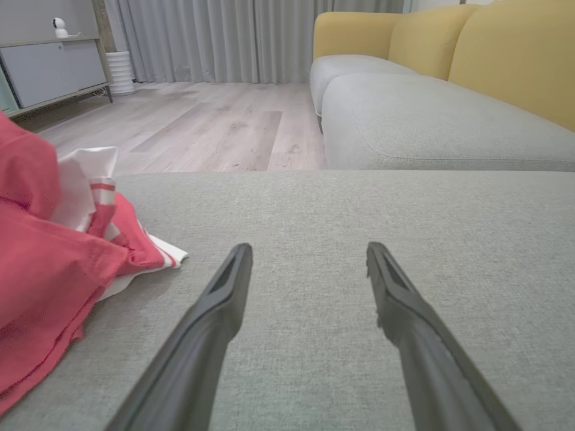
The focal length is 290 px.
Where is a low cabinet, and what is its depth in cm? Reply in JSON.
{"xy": [15, 72], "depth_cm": 153.1}
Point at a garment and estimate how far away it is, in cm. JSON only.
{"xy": [3, 264], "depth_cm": 13.2}
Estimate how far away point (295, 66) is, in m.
3.296
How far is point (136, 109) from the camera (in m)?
2.228
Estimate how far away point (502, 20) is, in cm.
103.3
